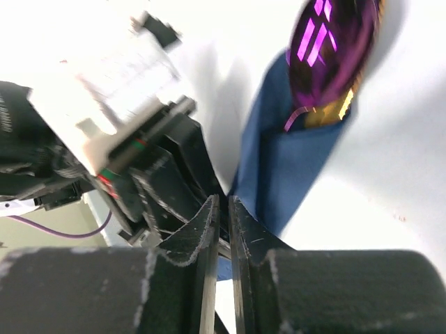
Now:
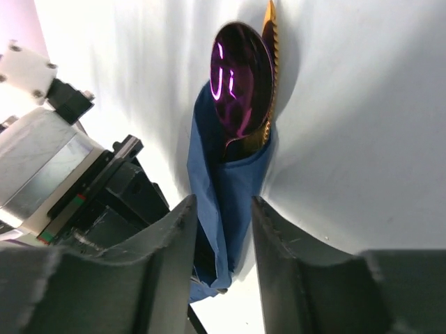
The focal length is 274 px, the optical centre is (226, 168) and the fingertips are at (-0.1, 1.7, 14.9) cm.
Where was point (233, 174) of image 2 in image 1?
[289, 148]
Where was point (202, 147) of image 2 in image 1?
[258, 120]
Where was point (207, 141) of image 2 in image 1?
[266, 113]
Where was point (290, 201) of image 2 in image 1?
[360, 178]
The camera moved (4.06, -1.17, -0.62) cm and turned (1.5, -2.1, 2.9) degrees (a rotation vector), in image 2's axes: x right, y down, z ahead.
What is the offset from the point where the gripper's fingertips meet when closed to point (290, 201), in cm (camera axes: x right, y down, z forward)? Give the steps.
In image 1: (360, 178)
Lens distortion: small
Corrected for the turn = (360, 178) rotated by (-1.5, 2.1, -2.9) degrees = (373, 178)
Disparity in x = 373 - 290 = 83 px
Pixels from centre = 373 - 226 = 147 px
Depth = (focal length · move right - pixels from centre · move ahead) / disparity = (274 · 4.06 - 147 · (-0.62)) / 83 = (1112.44 - (-91.14)) / 83 = 1203.58 / 83 = 14.5 cm
Right of the camera = (x - centre x) · depth / focal length = (290 - 226) · 14.5 / 274 = 3.4 cm
Down from the camera = (y - centre y) · depth / focal length = (201 - 168) · 14.5 / 274 = 1.7 cm
Offset = (right, down, depth) - fingertips = (3.4, 1.7, 14.5) - (-0.1, 1.7, 14.9) = (3.5, 0.0, -0.4) cm
Is that point where the fingertips would close? maybe
